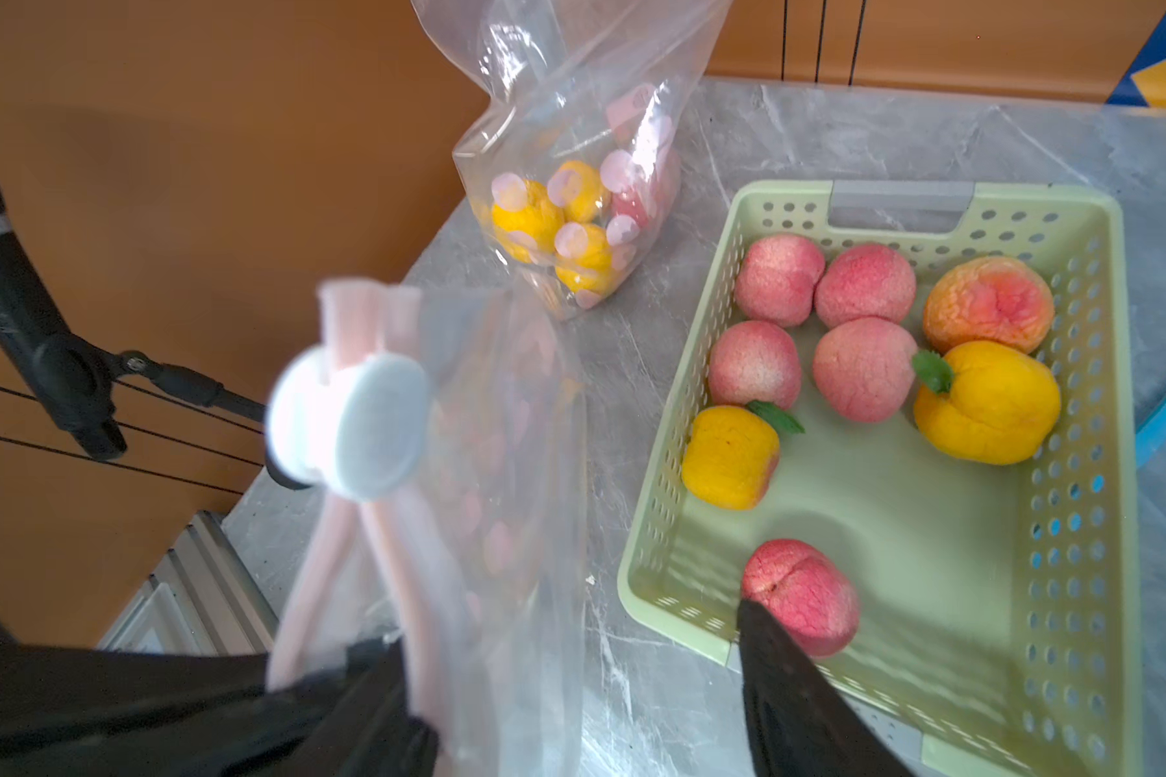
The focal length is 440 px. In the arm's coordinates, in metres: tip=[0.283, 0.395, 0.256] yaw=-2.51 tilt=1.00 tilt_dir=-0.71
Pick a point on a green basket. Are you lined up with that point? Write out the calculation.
Green basket: at (1076, 416)
Where the gripper would land, going straight down: (697, 630)
Gap right in the picture: about 0.204 m
Gap up in the picture: about 0.094 m
Picture right, in the arm's axes = (cos(yaw), sin(yaw)) = (cos(-2.51), sin(-2.51)) = (-0.807, -0.590)
Picture up, in the arm's axes = (-sin(yaw), cos(yaw)) = (0.590, -0.807)
Move = gap right * picture right + gap up * picture up = 0.204 * (-0.807, -0.590) + 0.094 * (0.590, -0.807) = (-0.109, -0.196) m
New position = tip + move = (0.283, 0.395) + (-0.109, -0.196) = (0.174, 0.199) m
Distance to move = sqrt((-0.109)^2 + (-0.196)^2) = 0.224 m
Lined up (within 0.02 m)? 0.224 >= 0.02, so no
